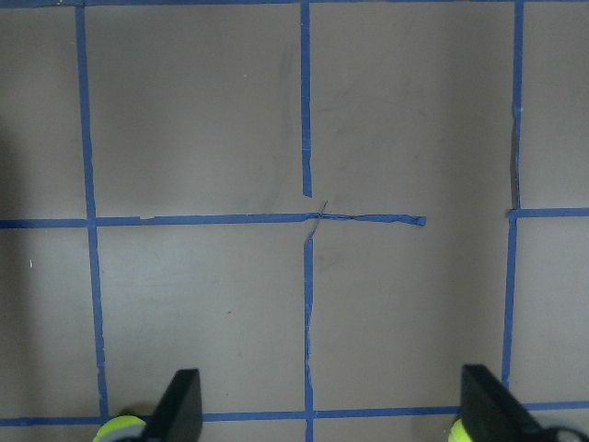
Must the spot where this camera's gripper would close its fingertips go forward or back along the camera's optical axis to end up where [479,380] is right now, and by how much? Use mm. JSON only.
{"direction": "back", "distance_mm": 28}

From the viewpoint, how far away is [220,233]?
19.10 inches

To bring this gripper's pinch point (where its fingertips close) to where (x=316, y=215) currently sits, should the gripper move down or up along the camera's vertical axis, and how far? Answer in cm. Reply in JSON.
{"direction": "up", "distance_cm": 6.5}

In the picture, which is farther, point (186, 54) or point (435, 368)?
point (435, 368)

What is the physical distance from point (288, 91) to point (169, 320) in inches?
11.54

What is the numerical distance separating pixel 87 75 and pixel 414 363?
493mm

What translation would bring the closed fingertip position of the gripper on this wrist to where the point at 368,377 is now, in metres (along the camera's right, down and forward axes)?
(0.074, 0.126, 0.347)

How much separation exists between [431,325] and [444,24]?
34.0 centimetres

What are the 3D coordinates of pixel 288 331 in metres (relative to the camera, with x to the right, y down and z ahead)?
(-0.008, 0.127, 0.499)

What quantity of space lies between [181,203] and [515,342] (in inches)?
16.70

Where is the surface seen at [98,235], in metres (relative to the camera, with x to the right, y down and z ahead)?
(-0.222, 0.014, 0.481)

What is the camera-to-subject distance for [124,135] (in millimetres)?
471

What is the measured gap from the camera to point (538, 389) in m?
0.51

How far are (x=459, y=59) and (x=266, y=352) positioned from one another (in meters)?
0.40

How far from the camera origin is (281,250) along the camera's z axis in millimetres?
489

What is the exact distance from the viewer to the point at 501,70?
1.553 feet

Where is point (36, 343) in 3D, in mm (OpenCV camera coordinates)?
(-300, 139, 493)

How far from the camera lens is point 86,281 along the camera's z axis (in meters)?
0.49

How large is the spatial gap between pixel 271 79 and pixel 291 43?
44 mm

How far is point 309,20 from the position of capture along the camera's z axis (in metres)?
0.46

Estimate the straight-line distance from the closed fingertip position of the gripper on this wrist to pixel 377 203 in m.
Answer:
0.34

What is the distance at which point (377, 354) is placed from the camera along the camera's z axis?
505 millimetres

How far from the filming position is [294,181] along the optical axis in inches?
18.93

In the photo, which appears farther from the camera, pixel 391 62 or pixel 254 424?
pixel 254 424
